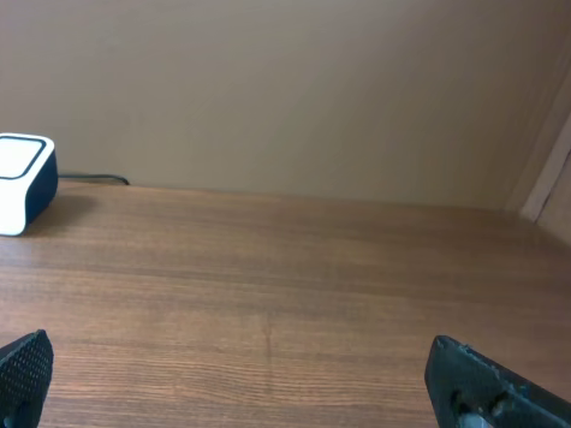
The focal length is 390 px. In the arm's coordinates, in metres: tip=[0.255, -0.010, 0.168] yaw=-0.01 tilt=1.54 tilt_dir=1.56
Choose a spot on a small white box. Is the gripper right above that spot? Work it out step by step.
Small white box: at (4, 186)
Spot straight below the gripper: below the picture
Gap right in the picture ~ -0.260 m
Gap up in the picture ~ 0.336 m
Picture right, in the arm's axes = (cos(yaw), sin(yaw)) = (cos(-0.01), sin(-0.01)) = (1.000, -0.010)
Picture up, in the arm's axes = (-sin(yaw), cos(yaw)) = (0.010, 1.000)
Move = gap right * picture right + gap up * picture up = -0.260 * (1.000, -0.010) + 0.336 * (0.010, 1.000) = (-0.257, 0.339) m
Target = tip + move = (0.255, -0.010) + (-0.257, 0.339) = (-0.002, 0.329) m
Length of the move = sqrt((-0.257)**2 + 0.339**2) = 0.425 m
Lined up (within 0.02 m)? 0.425 >= 0.02, so no
